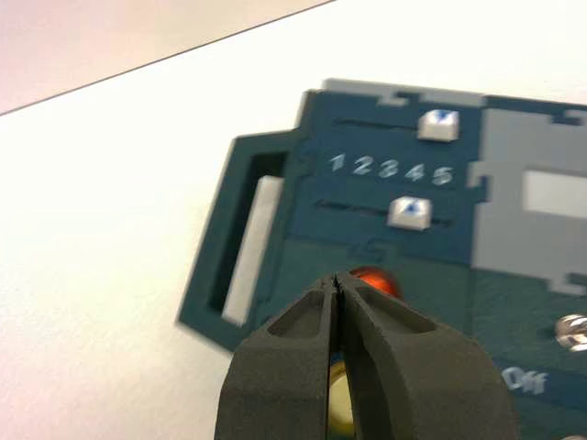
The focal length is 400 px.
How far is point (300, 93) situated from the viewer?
36.8cm

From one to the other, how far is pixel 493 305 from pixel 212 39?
0.361 metres

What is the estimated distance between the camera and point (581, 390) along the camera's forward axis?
0.173 m

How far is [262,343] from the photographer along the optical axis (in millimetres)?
84

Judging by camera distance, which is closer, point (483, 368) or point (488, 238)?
point (483, 368)

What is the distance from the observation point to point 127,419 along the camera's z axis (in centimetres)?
28.1

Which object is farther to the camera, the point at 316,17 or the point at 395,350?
the point at 316,17

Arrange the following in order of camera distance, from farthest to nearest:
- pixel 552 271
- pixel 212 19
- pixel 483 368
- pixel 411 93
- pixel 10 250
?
1. pixel 212 19
2. pixel 10 250
3. pixel 411 93
4. pixel 552 271
5. pixel 483 368

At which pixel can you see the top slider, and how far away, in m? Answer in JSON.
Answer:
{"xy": [439, 126], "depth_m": 0.220}

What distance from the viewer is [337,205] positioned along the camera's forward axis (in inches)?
8.75

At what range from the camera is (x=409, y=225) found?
0.681ft

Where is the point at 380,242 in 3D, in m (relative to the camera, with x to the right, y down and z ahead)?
(0.047, 0.012, 0.211)

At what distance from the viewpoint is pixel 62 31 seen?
14.06 inches

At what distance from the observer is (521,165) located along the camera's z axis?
8.50 inches

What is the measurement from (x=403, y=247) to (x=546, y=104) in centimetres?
12.4

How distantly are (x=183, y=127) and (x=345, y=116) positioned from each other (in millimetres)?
188

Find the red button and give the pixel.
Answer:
[376,281]

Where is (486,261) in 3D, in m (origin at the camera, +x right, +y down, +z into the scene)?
(0.099, 0.021, 0.200)

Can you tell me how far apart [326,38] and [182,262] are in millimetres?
255
